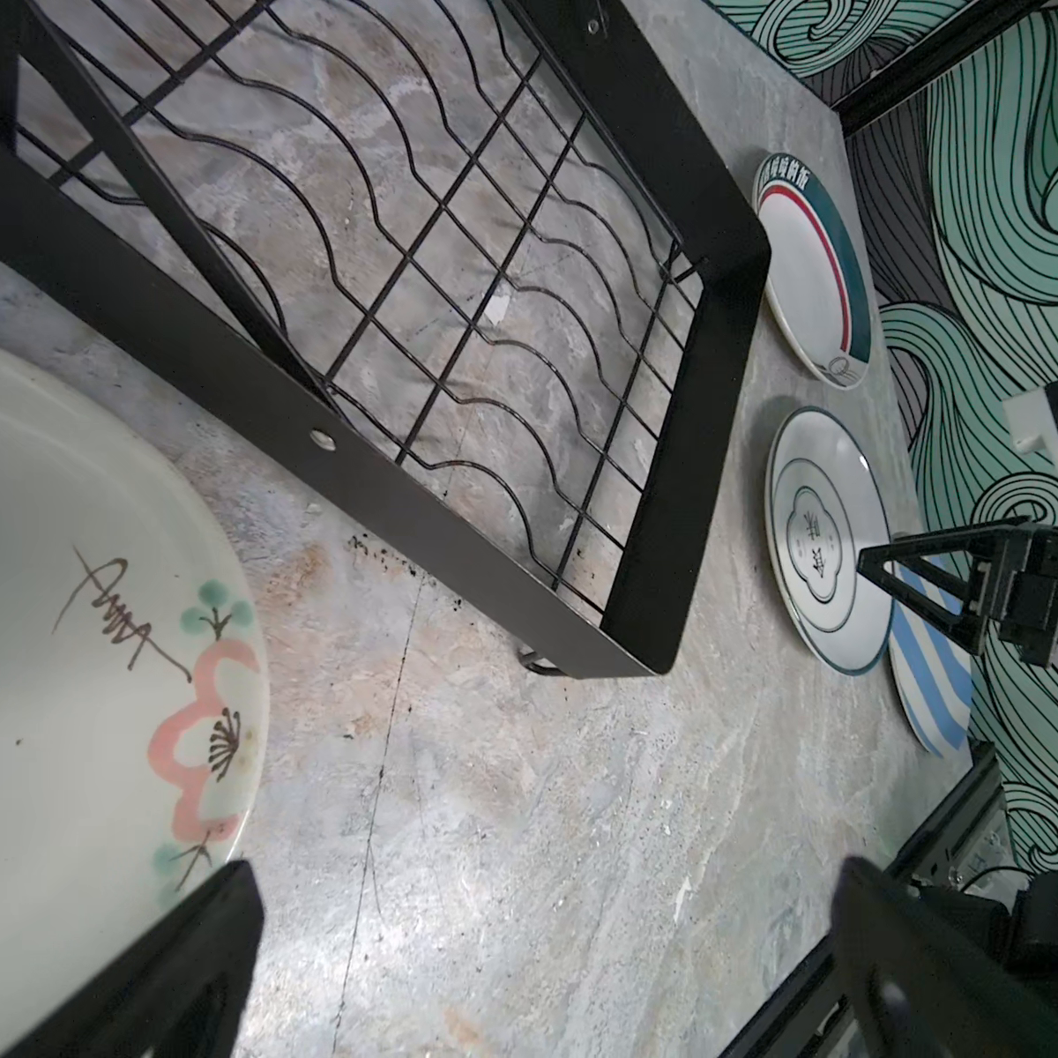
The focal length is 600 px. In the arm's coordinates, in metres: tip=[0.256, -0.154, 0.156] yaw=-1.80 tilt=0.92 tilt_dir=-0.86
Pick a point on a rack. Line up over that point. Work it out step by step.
Rack: pixel (402, 218)
Spot straight below the gripper: (274, 784)
Gap right in the picture ≈ 0.030 m
Gap up in the picture ≈ 0.226 m
Picture right, in the arm's axes = (cos(yaw), sin(yaw)) = (cos(-1.80), sin(-1.80)) = (-0.227, -0.974)
Picture up, in the arm's axes = (-sin(yaw), cos(yaw)) = (0.974, -0.227)
Move = gap right × picture right + gap up × picture up = 0.030 × (-0.227, -0.974) + 0.226 × (0.974, -0.227) = (0.213, -0.081) m
Target = tip + move = (0.256, -0.154) + (0.213, -0.081) = (0.469, -0.235) m
Length of the move = √(0.213² + (-0.081)²) = 0.228 m
Already lined up (within 0.02 m)? 0.228 ≥ 0.02, so no
